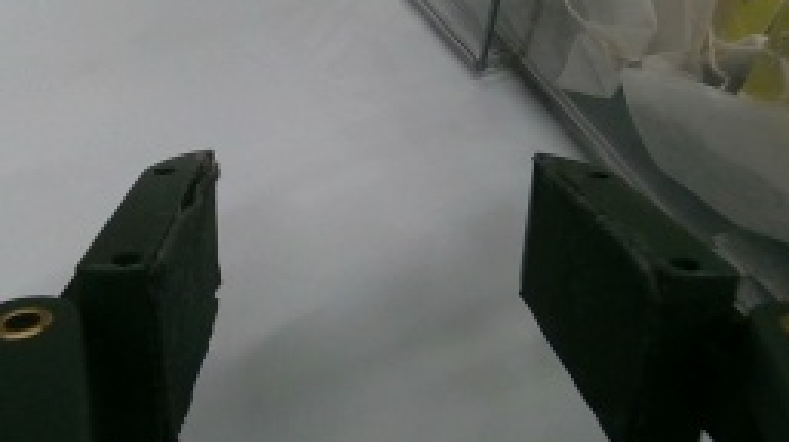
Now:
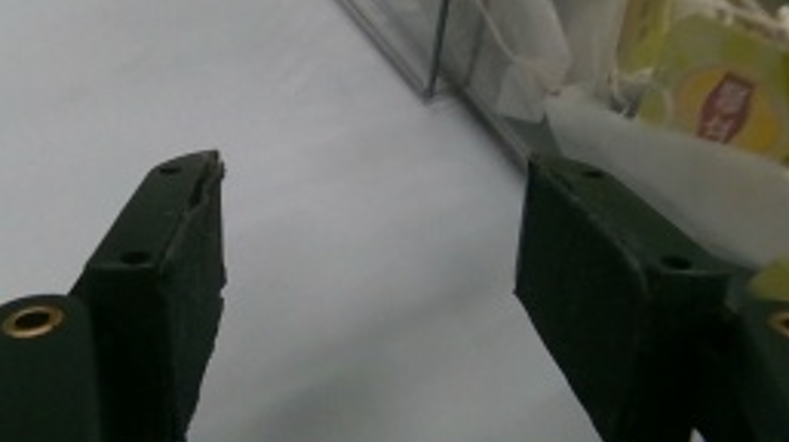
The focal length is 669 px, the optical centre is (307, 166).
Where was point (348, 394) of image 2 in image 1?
[392, 404]
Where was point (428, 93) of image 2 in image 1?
[479, 65]
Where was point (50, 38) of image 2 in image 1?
[64, 3]
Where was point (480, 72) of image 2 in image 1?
[541, 40]
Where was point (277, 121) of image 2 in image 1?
[311, 94]
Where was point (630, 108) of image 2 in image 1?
[731, 83]
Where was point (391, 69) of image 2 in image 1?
[436, 38]
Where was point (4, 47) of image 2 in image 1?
[14, 13]
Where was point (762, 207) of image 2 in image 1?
out of view
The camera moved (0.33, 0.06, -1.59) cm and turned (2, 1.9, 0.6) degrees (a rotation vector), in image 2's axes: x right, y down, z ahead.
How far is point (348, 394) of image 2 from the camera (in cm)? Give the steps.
Match in image 1: (392, 404)
Lens distortion: small
Corrected for the turn = (392, 404) rotated by (-2, -1.9, -0.6) degrees = (373, 429)
Disparity in y = 429 - 394 = 35 px
Pixels from centre = 429 - 166 = 263 px
Depth = (focal length * move down - pixels from centre * move ahead) / disparity = (669 * 0.06 - 263 * (-1.59)) / 35 = (40.14 - (-418.17)) / 35 = 458.31 / 35 = 13.1 cm
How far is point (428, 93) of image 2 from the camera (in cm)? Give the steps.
Match in image 1: (479, 65)
Lens distortion: small
Corrected for the turn = (479, 65) rotated by (-2, -1.9, -0.6) degrees = (454, 88)
Disparity in x = 454 - 428 = 26 px
Pixels from centre = 454 - 307 = 147 px
Depth = (focal length * move right - pixels from centre * move ahead) / disparity = (669 * 0.33 - 147 * (-1.59)) / 26 = (220.77 - (-233.73)) / 26 = 454.5 / 26 = 17.5 cm
